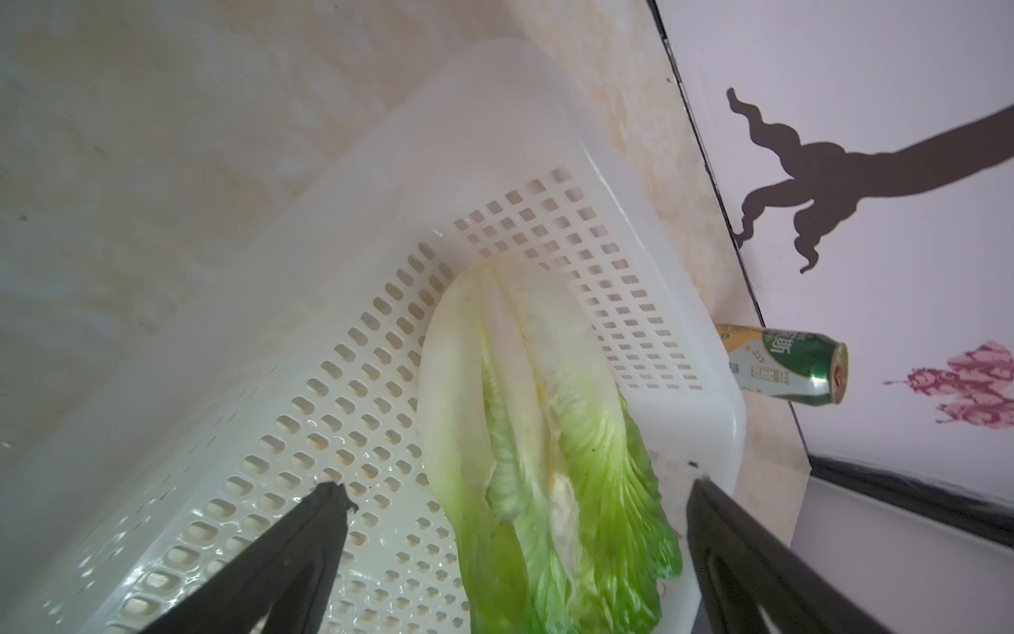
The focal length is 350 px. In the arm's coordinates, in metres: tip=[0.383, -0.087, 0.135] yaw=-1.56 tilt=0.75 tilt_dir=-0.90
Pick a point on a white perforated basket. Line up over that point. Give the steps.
White perforated basket: pixel (357, 384)
Spot straight below the gripper: (378, 398)
Gap right in the image ≈ -0.010 m
Gap up in the image ≈ 0.009 m
Image right, in the arm's axes = (cos(yaw), sin(yaw)) = (cos(-1.56), sin(-1.56)) = (0.011, -1.000)
Image up, in the arm's axes = (-sin(yaw), cos(yaw)) = (1.000, 0.011)
Move = gap right × image right + gap up × image up = -0.010 × (0.011, -1.000) + 0.009 × (1.000, 0.011) = (0.009, 0.010) m
Goal = tip + move = (0.383, -0.087) + (0.009, 0.010) = (0.392, -0.077) m
Length of the move = √(0.009² + 0.010²) = 0.013 m
Lined up before moving (within 0.02 m)? 0.013 < 0.02, so yes
